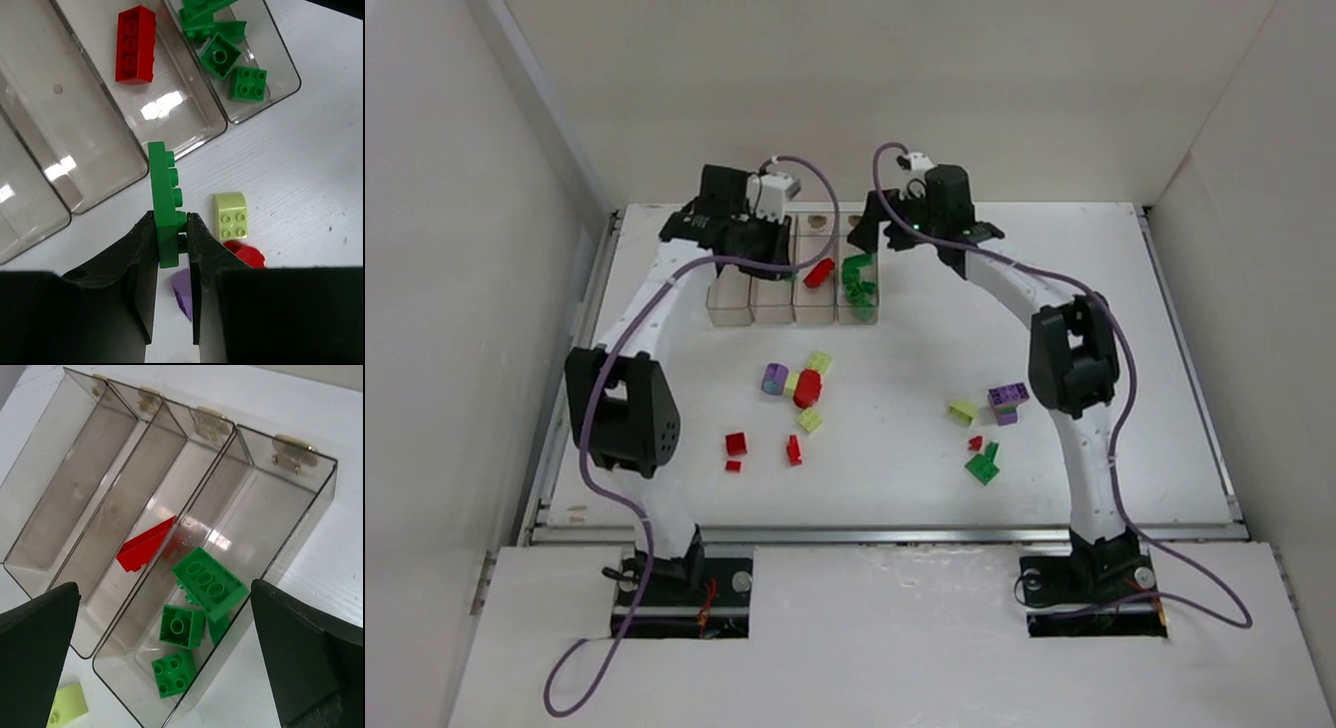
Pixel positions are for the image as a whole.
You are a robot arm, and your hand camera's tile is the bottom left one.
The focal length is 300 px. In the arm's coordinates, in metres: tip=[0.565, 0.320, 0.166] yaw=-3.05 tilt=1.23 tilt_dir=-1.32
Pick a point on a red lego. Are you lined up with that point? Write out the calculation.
Red lego: pixel (147, 545)
Where the gripper would land if lowered straight down: (211, 605)
Error right in the image: about -0.064 m
Error up in the image: about 0.061 m
Image right, in the arm's axes = (cos(yaw), sin(yaw)) = (cos(-3.05), sin(-3.05)) = (-0.996, -0.091)
Image up, in the arm's axes = (-sin(yaw), cos(yaw)) = (0.091, -0.996)
Move = error right * image right + error up * image up = -0.064 * (-0.996, -0.091) + 0.061 * (0.091, -0.996) = (0.069, -0.055) m
Target = tip + move = (0.565, 0.320) + (0.069, -0.055) = (0.634, 0.265) m
Distance to move = sqrt(0.069^2 + (-0.055)^2) = 0.088 m
Lined up (within 0.02 m)? 0.088 >= 0.02, so no
